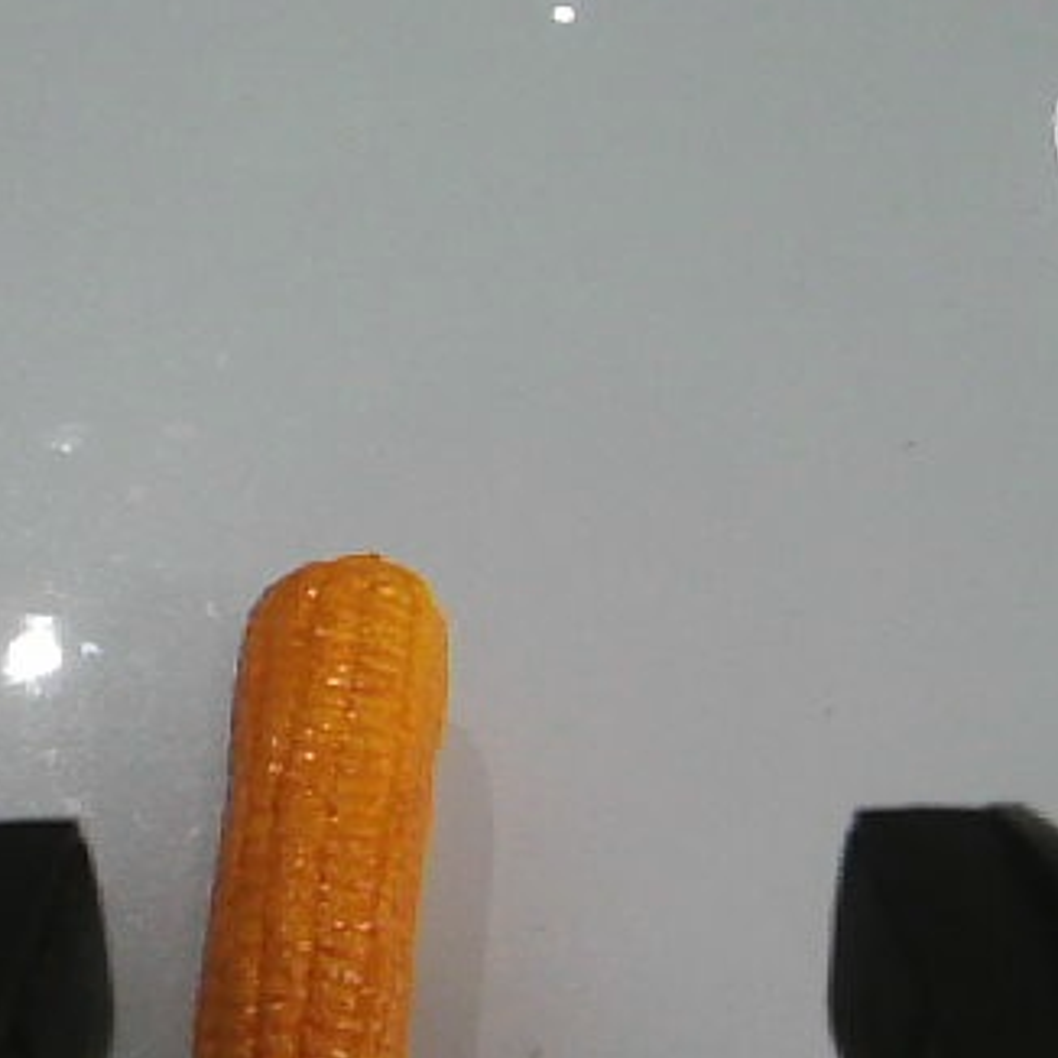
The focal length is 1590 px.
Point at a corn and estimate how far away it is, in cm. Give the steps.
Pixel: (345, 663)
Endpoints: (213, 896), (416, 919)
Size in the image = √((416 - 213)² + (919 - 896)²) = 204 px
Actual size ≈ 3.9 cm
Depth = focal length × actual size / size in the image = 1590 × 3.9 / 204 = 30.4 cm
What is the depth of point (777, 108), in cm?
48.9
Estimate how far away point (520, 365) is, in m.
0.43
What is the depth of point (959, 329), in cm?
43.7
